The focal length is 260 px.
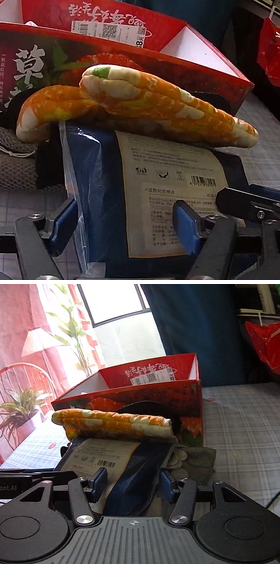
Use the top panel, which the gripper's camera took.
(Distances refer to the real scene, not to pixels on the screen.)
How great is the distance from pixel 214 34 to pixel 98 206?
558 millimetres

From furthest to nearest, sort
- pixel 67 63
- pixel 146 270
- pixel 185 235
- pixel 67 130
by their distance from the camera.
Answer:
pixel 67 63, pixel 67 130, pixel 146 270, pixel 185 235

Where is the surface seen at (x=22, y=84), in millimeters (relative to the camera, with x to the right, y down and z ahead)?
(-111, -53, 227)

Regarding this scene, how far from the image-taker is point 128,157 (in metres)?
0.179

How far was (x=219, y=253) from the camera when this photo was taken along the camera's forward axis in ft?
0.243

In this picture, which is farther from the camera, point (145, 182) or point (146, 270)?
point (145, 182)

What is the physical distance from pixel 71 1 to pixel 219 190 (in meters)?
0.363

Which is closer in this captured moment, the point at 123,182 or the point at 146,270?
the point at 146,270

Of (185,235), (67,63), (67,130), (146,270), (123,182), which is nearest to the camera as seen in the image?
(185,235)

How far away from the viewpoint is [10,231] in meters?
0.090

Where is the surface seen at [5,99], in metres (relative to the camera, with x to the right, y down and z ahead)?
(-0.132, -0.041, 0.233)

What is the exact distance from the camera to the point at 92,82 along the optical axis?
15.2 cm

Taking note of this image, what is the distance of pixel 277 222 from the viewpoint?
0.307 feet

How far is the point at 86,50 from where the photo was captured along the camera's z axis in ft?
0.722

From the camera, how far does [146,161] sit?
0.597 feet

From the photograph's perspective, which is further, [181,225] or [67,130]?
[67,130]

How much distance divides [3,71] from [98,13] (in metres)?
0.245

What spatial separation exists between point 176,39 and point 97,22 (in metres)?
0.144

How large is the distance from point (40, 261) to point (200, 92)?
245mm

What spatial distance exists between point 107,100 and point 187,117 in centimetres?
6.2

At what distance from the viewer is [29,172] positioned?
21.5 centimetres

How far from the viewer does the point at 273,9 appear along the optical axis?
1.665 feet

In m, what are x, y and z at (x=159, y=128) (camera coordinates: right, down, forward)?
(0.015, -0.008, 0.199)
